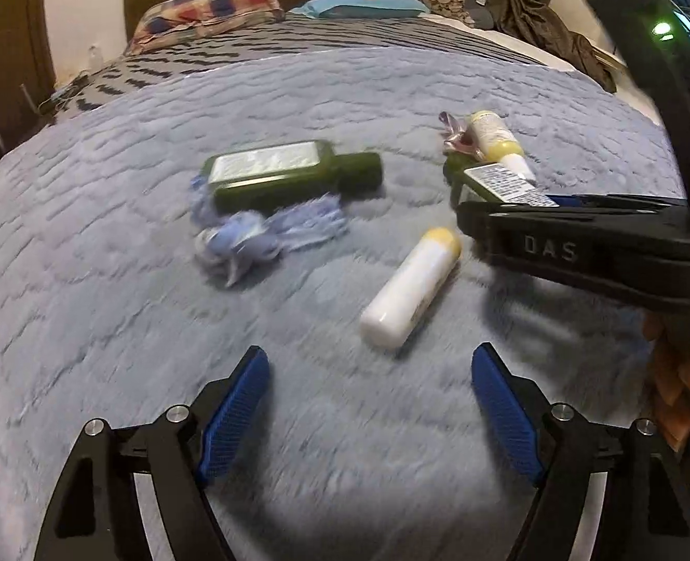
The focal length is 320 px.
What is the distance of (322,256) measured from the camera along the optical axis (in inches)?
6.16

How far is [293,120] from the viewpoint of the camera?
26.0 centimetres

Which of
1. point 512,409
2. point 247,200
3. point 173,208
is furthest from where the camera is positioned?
point 173,208

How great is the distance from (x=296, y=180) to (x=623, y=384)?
189 mm

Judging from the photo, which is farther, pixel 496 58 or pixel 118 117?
pixel 496 58

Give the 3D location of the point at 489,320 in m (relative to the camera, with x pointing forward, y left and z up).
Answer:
(0.130, -0.063, -0.018)

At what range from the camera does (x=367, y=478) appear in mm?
93

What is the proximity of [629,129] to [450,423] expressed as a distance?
0.597 meters

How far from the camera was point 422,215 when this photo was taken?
174mm

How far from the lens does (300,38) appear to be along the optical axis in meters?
0.632

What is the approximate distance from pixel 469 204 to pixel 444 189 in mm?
44

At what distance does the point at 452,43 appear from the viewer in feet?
2.231

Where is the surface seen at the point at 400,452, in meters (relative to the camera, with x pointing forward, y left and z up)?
(0.098, -0.018, -0.060)

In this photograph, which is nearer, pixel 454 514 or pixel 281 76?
pixel 454 514

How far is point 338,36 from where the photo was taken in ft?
2.048

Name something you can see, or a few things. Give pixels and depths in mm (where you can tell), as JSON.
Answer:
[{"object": "blue rag", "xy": [268, 237], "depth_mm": 144}, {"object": "white label", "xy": [502, 185], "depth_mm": 142}, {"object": "curtain", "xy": [533, 8]}, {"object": "yellow cap", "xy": [443, 238], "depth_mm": 140}]

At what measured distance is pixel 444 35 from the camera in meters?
0.783

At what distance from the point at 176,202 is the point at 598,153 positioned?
0.394 m
